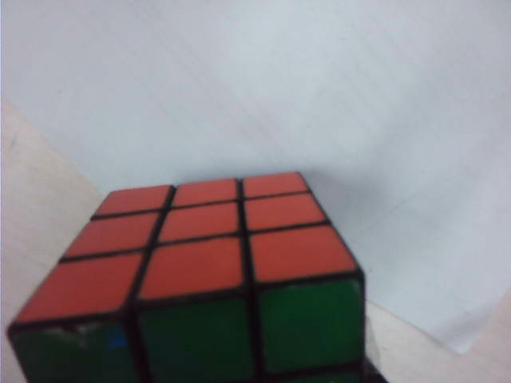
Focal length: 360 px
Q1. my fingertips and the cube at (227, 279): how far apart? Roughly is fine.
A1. About 0.04 m straight-line.

